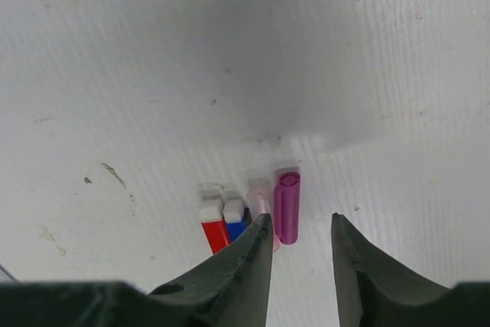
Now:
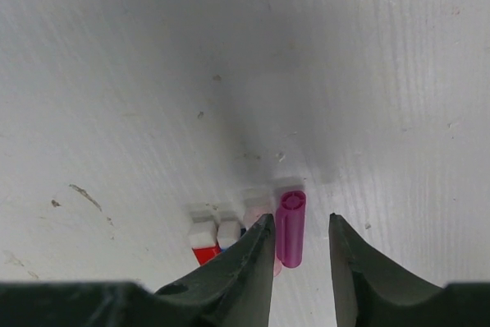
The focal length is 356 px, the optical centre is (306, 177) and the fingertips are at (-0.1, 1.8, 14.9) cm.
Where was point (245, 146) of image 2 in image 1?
[249, 131]
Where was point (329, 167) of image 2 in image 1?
[320, 150]
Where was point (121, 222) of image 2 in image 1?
[141, 199]
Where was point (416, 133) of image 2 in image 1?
[393, 120]
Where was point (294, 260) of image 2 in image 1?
[290, 235]
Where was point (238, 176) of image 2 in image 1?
[243, 158]
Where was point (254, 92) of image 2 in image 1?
[257, 83]
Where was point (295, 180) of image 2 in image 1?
[291, 162]
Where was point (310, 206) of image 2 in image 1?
[305, 185]
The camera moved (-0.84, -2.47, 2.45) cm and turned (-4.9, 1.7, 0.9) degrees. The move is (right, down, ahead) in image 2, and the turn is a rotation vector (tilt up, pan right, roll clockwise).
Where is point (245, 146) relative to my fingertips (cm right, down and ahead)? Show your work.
Match in image 1: (249, 131)
Lens distortion: small
Without the rotation = (249, 131) rotated by (4.9, -1.7, -0.9) degrees = (236, 100)
Shift in y = 100 - 146 = -46 px
Pixels from centre = 100 - 177 = -77 px
Depth = (focal length × move down - pixels from centre × move ahead) / shift = (356 × (-2.47) - (-77) × 2.45) / (-46) = (-879.32 - (-188.65)) / (-46) = -690.67 / (-46) = 15.0 cm
Right of the camera = (x - centre x) × depth / focal length = (245 - 306) × 15.0 / 356 = -2.6 cm
Down from the camera = (y - centre y) × depth / focal length = (146 - 177) × 15.0 / 356 = -1.3 cm
From the fingertips = (right, down, depth) - fingertips = (-2.6, -1.3, 15.0) - (-0.1, 1.8, 14.9) = (-2.5, -3.1, 0.1) cm
If I closed now, would that point be between the fingertips? no
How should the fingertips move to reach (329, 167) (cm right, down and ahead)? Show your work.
Match in image 1: (320, 150)
Lens distortion: small
Without the rotation = (320, 150) rotated by (4.9, -1.7, -0.9) degrees = (309, 119)
Shift in y = 119 - 167 = -48 px
Pixels from centre = 119 - 177 = -58 px
Depth = (focal length × move down - pixels from centre × move ahead) / shift = (356 × (-2.47) - (-58) × 2.45) / (-48) = (-879.32 - (-142.1)) / (-48) = -737.22 / (-48) = 15.4 cm
Right of the camera = (x - centre x) × depth / focal length = (329 - 306) × 15.4 / 356 = 1.0 cm
Down from the camera = (y - centre y) × depth / focal length = (167 - 177) × 15.4 / 356 = -0.4 cm
From the fingertips = (right, down, depth) - fingertips = (1.0, -0.4, 15.4) - (-0.1, 1.8, 14.9) = (1.1, -2.2, 0.5) cm
If I closed now, would that point be between the fingertips? no
